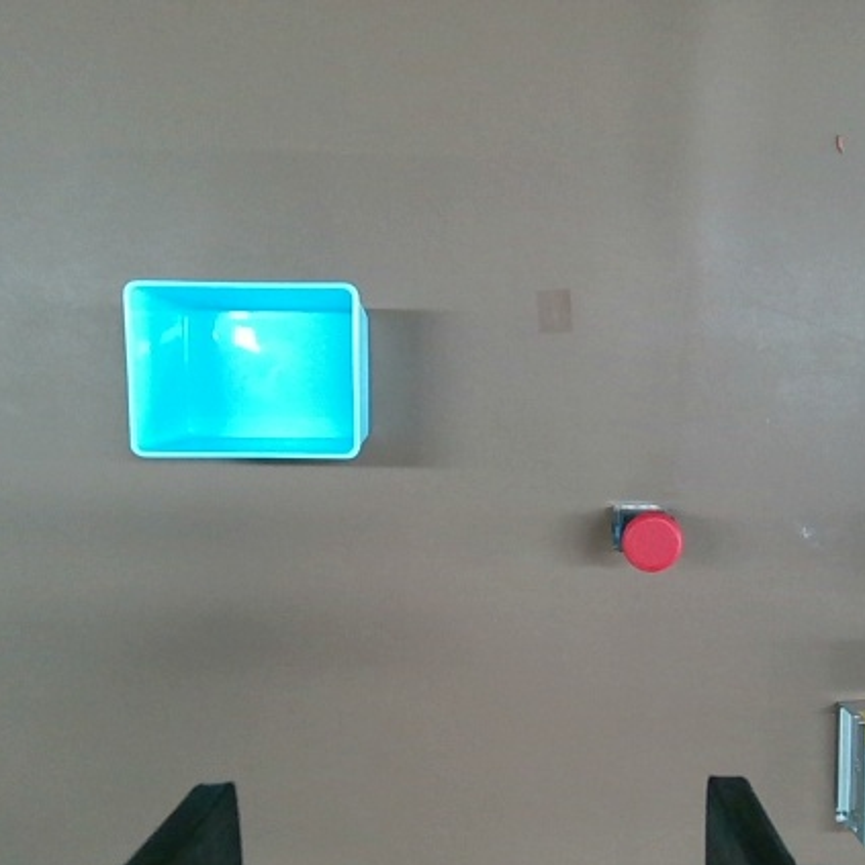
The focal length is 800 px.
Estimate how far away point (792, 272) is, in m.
0.562
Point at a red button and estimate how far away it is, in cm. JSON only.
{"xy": [651, 542], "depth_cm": 50.6}
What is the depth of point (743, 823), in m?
0.129
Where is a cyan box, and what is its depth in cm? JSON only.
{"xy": [248, 446], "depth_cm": 53.1}
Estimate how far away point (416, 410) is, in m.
0.567
